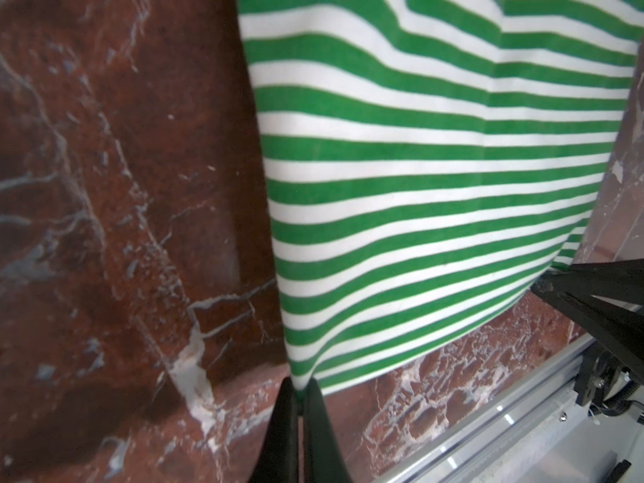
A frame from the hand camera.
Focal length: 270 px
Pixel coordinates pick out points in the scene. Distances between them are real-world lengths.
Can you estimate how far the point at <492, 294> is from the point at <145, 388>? 0.164 meters
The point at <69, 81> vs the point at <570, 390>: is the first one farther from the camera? no
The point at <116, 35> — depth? 0.062 meters
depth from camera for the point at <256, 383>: 0.109 meters
